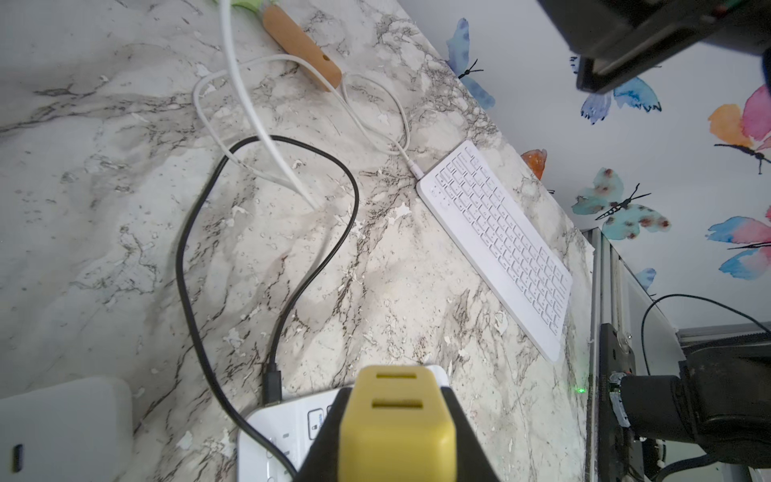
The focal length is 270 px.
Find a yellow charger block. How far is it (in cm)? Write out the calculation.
Location: (408, 446)
Edges: (340, 423), (453, 423)
Size in pixels = 453 - 340 = 113 px
Actual size ≈ 2.6 cm
Depth = focal length × actual size / size in pixels = 270 × 2.6 / 113 = 6.2 cm
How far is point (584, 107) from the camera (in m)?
0.447
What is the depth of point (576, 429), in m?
0.300
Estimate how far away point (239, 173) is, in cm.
19.7
